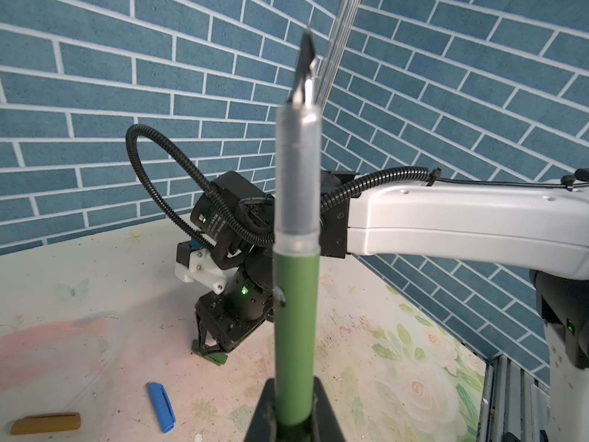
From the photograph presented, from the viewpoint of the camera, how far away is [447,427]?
1.343 ft

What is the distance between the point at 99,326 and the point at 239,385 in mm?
221

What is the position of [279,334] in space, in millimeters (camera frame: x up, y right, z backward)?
(-28, -4, -63)

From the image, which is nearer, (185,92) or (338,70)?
(185,92)

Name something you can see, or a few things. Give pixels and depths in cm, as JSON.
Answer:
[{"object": "pen", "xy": [296, 327], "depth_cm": 6.1}]

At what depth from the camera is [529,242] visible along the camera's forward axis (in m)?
0.177

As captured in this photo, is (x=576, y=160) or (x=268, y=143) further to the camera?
(x=268, y=143)

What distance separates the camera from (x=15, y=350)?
0.303 metres

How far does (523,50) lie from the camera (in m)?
0.492

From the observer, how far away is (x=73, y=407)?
10.93 inches

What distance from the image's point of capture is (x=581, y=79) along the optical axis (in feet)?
1.490

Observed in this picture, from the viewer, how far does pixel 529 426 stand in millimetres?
466

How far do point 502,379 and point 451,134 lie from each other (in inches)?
20.32

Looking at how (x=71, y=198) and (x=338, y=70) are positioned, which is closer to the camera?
(x=71, y=198)

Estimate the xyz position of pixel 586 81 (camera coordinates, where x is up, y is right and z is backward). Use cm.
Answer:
(21.6, 48.7, -45.2)

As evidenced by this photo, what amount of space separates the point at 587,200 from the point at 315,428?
23.3 centimetres

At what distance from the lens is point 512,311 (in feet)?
1.875

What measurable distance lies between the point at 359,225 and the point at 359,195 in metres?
0.025
